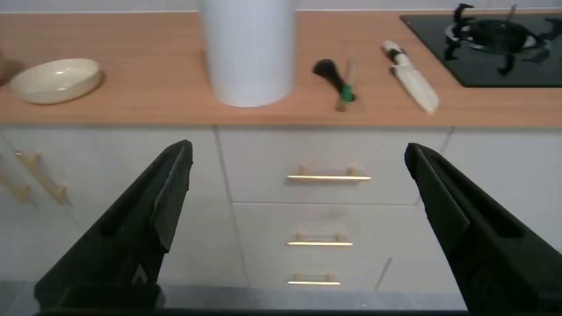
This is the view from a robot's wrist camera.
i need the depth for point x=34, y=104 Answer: Around 0.467m
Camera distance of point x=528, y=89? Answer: Around 0.488m
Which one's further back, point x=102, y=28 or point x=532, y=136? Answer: Point x=102, y=28
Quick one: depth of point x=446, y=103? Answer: Around 0.463m
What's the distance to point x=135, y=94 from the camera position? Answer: Around 0.482m
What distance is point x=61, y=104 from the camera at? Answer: Around 0.462m
